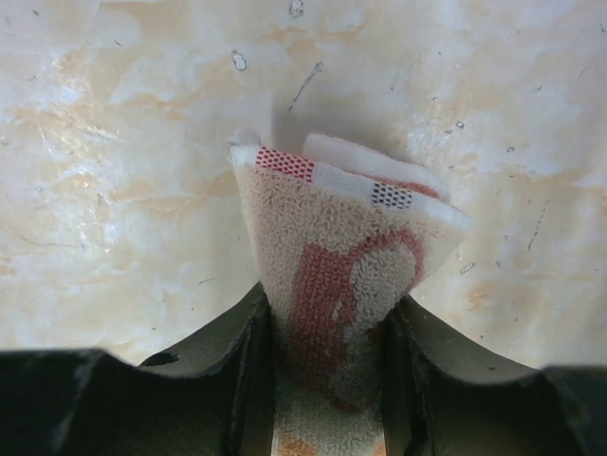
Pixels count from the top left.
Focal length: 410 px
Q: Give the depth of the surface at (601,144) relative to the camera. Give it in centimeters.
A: The surface at (601,144) sits about 14.5 cm away.
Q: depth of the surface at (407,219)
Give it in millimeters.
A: I'd say 100 mm.
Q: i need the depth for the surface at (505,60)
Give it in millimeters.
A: The depth is 133 mm.
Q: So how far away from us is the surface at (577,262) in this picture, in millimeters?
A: I'd estimate 164 mm.
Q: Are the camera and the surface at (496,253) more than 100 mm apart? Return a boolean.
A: True
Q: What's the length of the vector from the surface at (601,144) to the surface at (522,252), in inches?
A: It's about 1.9 in.
